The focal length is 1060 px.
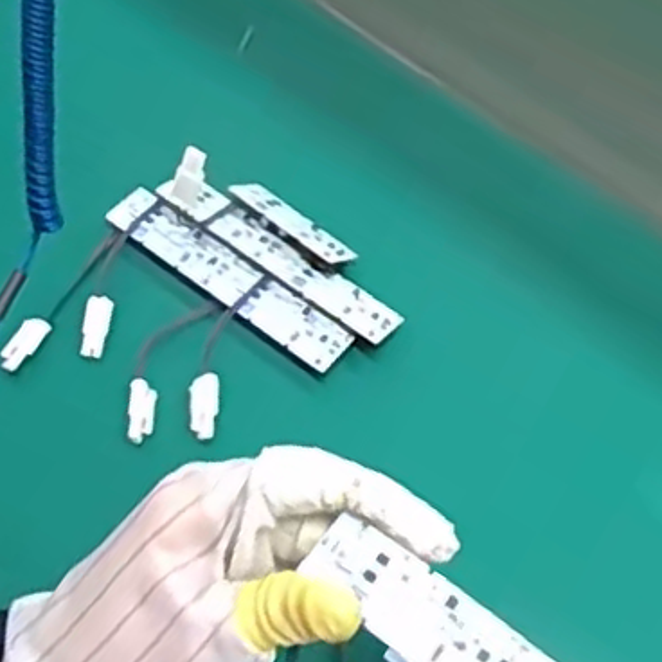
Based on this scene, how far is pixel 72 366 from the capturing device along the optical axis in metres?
0.48

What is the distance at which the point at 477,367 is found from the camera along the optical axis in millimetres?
651

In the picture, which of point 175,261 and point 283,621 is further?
point 175,261

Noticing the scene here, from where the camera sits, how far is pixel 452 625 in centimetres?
28.9

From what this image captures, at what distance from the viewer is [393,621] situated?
0.29 metres

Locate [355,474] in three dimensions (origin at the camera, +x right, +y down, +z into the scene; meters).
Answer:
(0.007, 0.041, 0.302)

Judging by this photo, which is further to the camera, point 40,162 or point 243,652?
point 40,162

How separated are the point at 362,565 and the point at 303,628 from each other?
2.5 centimetres

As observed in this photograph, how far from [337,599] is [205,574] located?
4.5 centimetres

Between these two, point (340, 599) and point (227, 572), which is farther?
point (227, 572)

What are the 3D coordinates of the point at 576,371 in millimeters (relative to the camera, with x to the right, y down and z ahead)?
(149, 25, 636)

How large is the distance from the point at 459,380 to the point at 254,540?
14.30 inches

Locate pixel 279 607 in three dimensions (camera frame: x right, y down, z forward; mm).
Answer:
(-14, 75, 289)

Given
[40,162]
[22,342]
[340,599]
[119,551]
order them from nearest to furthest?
[340,599]
[119,551]
[40,162]
[22,342]

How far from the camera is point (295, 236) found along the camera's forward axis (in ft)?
1.60

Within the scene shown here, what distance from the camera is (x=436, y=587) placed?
0.29 metres

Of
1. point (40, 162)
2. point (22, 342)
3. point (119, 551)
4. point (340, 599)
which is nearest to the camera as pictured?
point (340, 599)

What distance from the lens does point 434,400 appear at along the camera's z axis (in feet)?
2.15

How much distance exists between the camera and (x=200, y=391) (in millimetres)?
461

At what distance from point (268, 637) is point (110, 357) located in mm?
222

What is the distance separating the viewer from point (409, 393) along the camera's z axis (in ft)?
2.17

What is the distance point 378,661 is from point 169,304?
185 millimetres

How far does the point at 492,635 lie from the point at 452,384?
370mm
